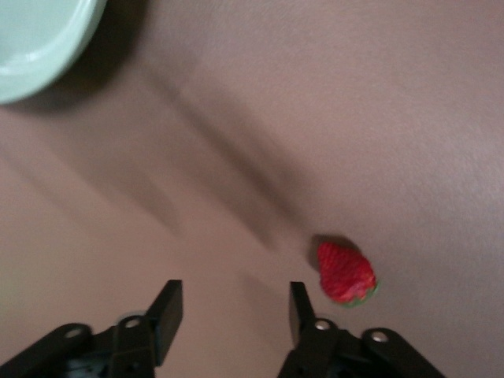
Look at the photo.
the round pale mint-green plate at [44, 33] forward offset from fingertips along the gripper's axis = 2.6 centimeters
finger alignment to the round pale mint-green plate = Left by 11.2 centimeters; up by 15.3 centimeters
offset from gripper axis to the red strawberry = Right by 6.1 centimeters; up by 1.7 centimeters
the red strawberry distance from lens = 16.5 centimeters
